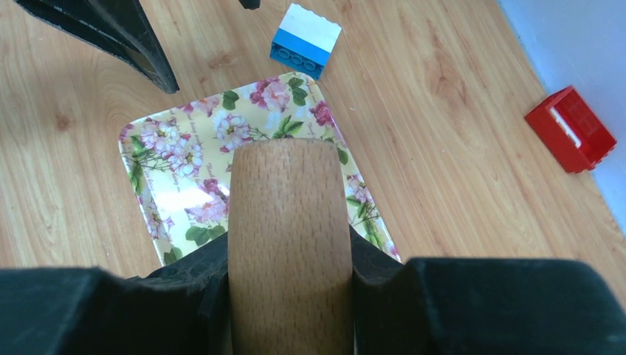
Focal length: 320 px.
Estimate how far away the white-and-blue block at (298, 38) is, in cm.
34.8
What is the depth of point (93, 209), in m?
0.296
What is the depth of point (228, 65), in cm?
35.9
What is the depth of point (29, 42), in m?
0.318
